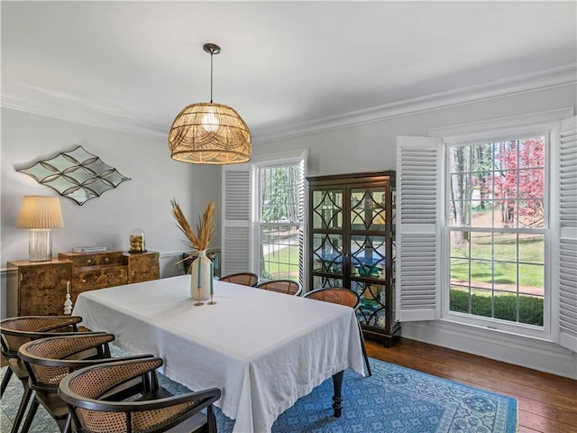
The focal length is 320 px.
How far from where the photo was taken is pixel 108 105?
3.68 metres

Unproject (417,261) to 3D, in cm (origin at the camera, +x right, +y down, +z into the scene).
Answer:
(140, 48, 345)

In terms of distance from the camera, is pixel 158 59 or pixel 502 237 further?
pixel 502 237

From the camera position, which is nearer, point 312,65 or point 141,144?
point 312,65

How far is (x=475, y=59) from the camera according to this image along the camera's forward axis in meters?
2.60

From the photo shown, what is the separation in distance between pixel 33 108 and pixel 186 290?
2.78m

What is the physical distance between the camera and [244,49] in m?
2.42

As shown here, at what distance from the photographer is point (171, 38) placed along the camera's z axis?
2275 millimetres

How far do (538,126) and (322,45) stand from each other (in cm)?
217

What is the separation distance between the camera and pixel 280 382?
1.60 meters

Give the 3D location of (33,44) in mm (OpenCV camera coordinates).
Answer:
(-1914, -1291, 2391)

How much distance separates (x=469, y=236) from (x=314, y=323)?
237 cm

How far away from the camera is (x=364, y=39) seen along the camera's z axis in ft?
7.50

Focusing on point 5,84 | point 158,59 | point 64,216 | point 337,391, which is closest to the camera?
point 337,391

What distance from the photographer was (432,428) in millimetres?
2094

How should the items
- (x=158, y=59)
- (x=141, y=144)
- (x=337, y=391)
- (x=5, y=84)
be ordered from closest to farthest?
(x=337, y=391), (x=158, y=59), (x=5, y=84), (x=141, y=144)

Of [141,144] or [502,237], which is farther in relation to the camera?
[141,144]

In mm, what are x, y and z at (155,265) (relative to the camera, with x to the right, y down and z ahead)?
(-1731, 640, 4141)

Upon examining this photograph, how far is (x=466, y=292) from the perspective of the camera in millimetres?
3426

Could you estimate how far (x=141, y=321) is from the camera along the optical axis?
198 cm

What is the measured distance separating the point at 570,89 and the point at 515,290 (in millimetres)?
1891

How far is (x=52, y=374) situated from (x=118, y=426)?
745 millimetres

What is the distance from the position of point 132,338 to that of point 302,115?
3.16 m
